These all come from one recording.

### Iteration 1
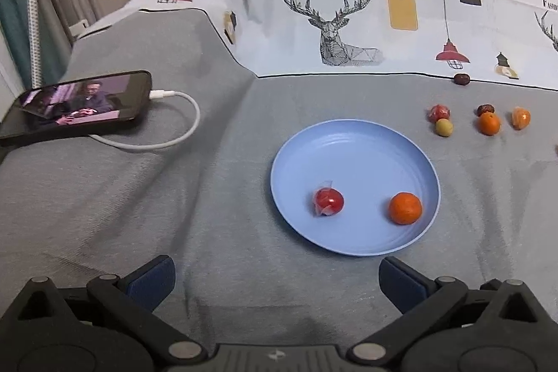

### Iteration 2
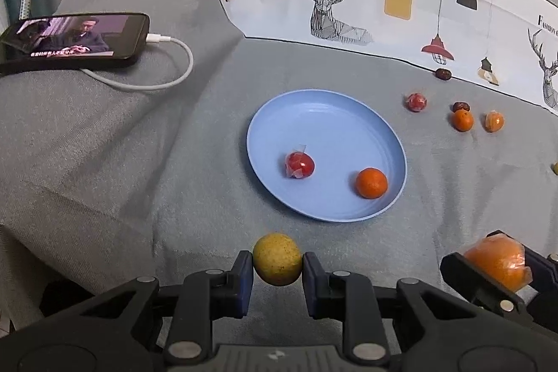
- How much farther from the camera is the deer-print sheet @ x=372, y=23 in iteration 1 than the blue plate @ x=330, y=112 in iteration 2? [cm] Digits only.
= 12.7
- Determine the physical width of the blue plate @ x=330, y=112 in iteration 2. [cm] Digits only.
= 19.7
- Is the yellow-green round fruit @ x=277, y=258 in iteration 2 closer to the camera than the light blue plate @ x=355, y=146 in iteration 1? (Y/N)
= Y
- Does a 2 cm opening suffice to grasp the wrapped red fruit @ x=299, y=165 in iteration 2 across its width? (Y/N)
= N
